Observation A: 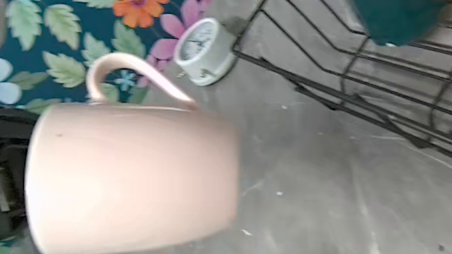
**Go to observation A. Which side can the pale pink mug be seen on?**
left

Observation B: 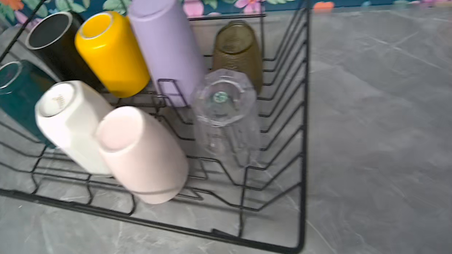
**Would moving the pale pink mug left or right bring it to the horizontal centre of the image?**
right

